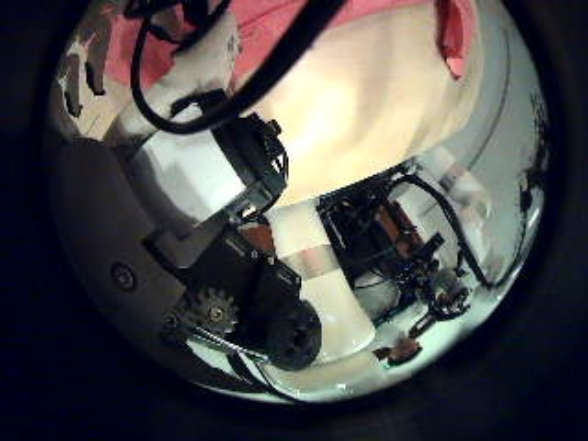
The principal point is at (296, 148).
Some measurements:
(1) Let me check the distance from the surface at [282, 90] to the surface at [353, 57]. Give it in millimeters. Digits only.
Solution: 67
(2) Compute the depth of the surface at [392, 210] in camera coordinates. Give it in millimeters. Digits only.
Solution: 283
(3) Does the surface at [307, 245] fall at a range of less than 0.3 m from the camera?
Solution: yes
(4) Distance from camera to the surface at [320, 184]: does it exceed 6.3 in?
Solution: yes
